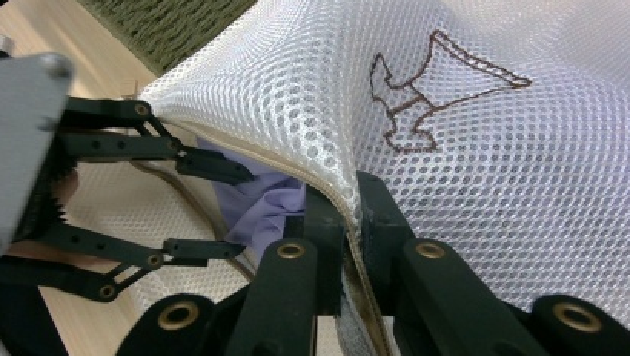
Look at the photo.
**camera to the surface at (108, 313) distance pls
(in mm) Reply in plain English.**
The z-distance from the camera to the surface at (108, 313) is 228 millimeters.

**Measure the surface at (291, 270) to the surface at (174, 198), straight line. (in mm) Reply in plain English.**
The direct distance between the surface at (291, 270) and the surface at (174, 198) works out to 205 millimeters.

**Which is farther out, the surface at (343, 98) or the surface at (174, 198)? Reply in plain English.**
In this photo, of the surface at (343, 98) and the surface at (174, 198), the more distant one is the surface at (174, 198).

**Order the surface at (615, 336) and the surface at (503, 37) by distance to the camera: which is closest? Reply in plain English.**
Of the surface at (503, 37) and the surface at (615, 336), the one nearer the lens is the surface at (615, 336).

**Could you figure out which of the surface at (291, 270) and the surface at (344, 189) is farther away? Reply in plain English.**
Checking the surface at (291, 270) against the surface at (344, 189), the farther from the camera turns out to be the surface at (344, 189).

**Calculate the distance from the surface at (503, 37) to the surface at (615, 336). (in mm) Reply in plain English.**
The direct distance between the surface at (503, 37) and the surface at (615, 336) works out to 210 millimeters.

